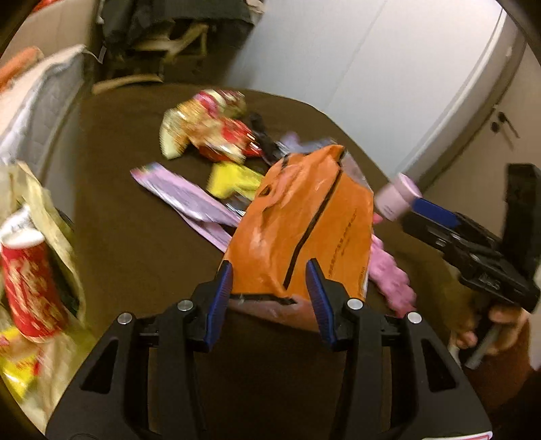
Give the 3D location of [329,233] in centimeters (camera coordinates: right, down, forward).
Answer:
(3.9, 1.1, 12.7)

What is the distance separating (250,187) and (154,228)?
8.5cm

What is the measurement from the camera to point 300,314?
0.349ft

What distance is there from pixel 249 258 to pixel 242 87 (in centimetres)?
133.1

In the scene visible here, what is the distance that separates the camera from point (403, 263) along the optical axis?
0.824 feet

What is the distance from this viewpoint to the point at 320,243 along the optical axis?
0.12 m

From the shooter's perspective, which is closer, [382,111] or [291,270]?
[291,270]

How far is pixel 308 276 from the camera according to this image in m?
0.10

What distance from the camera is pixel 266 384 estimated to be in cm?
10.2

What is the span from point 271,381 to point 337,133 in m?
0.48

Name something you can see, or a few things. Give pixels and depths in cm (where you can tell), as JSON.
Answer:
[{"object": "red paper cup", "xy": [26, 284]}, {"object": "purple wrapper", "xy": [189, 200], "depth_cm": 15.2}, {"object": "pale plastic bag", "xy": [44, 210]}, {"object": "yellow wrapper", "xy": [233, 179], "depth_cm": 17.5}, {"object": "orange bag", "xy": [304, 230], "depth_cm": 12.0}]

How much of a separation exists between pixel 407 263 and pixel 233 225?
10.33 inches

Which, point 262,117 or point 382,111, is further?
point 382,111

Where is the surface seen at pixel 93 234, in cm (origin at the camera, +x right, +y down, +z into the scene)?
(-12.6, 1.3, 11.0)

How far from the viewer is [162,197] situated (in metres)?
0.15

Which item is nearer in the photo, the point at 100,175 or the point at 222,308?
the point at 222,308

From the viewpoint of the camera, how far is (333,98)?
0.67 metres

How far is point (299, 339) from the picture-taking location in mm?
132
